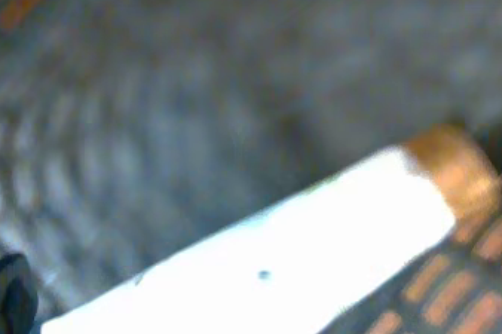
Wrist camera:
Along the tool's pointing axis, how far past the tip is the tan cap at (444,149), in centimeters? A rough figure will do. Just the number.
13
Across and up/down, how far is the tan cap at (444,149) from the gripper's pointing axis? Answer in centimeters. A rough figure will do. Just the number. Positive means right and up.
(8, -5)
